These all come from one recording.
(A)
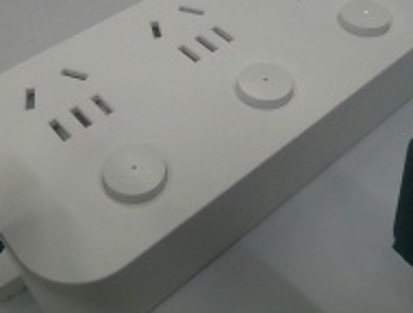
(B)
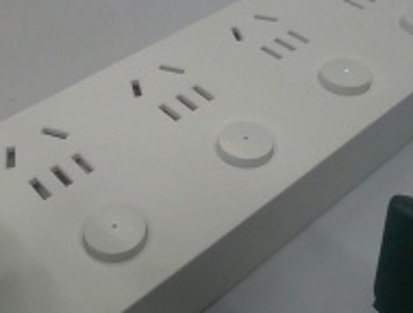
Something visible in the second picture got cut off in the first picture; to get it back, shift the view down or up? up
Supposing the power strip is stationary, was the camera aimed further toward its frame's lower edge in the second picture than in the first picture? no
